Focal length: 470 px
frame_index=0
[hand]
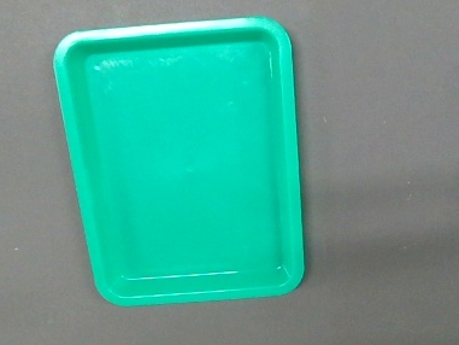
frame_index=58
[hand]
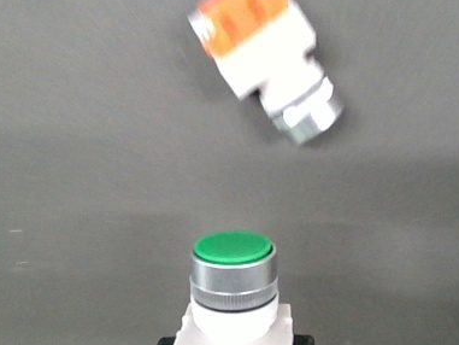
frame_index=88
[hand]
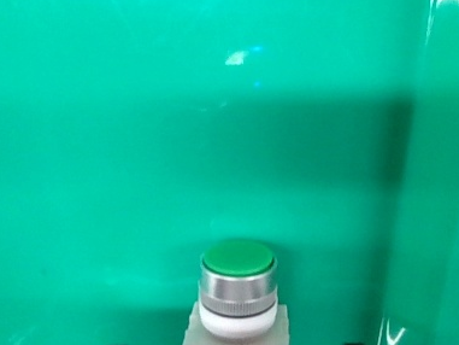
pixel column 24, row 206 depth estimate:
17.5 cm
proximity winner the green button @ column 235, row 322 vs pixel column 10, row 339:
The green button @ column 235, row 322
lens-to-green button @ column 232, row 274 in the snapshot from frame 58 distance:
13.4 cm
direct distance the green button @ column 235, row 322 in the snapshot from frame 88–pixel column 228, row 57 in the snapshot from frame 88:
8.7 cm
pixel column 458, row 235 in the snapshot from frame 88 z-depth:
13.5 cm
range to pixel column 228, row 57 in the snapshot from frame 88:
15.4 cm
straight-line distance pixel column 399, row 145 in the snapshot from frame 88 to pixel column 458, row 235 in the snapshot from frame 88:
3.7 cm
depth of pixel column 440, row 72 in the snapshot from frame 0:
53.9 cm
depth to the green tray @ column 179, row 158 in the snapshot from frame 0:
58.1 cm
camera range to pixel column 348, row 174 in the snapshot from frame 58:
21.2 cm
